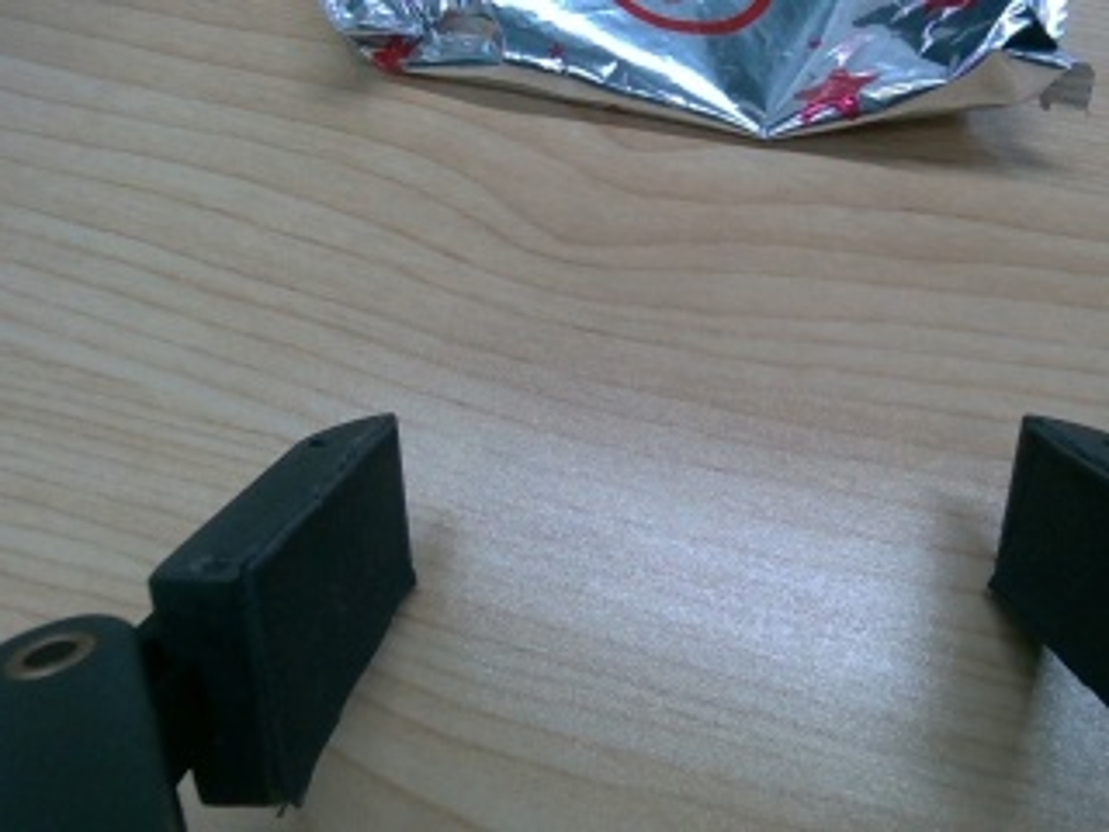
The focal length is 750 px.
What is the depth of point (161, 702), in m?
0.055
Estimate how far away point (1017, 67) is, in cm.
12.3
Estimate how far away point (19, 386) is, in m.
0.117
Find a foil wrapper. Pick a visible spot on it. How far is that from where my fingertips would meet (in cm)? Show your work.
Where the fingertips would meet: pixel (695, 473), depth ≈ 11.2 cm
Foil wrapper: pixel (757, 67), depth ≈ 14.0 cm
Forward = object depth − fingertip depth = 14.0 − 11.2 = 2.8 cm
Right of the fingertips ≈ 1.4 cm
Down from the fingertips ≈ -7.4 cm
Straight-line distance = √(forward² + right² + down²) = √(2.8² + 1.4² + (-7.4)²) = 8.0 cm
